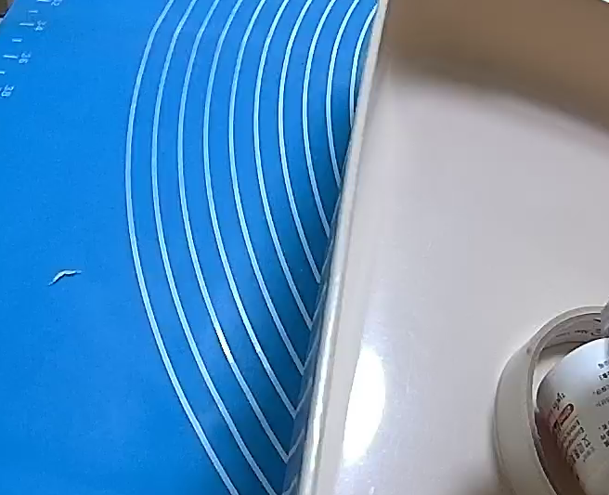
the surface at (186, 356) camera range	219 mm.
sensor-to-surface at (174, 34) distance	294 mm.
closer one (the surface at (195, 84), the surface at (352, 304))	The surface at (352, 304).
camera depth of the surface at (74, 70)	275 mm.
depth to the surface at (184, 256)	238 mm.
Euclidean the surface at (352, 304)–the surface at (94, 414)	91 mm.
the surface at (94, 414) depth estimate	204 mm.
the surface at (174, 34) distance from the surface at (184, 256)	114 mm.
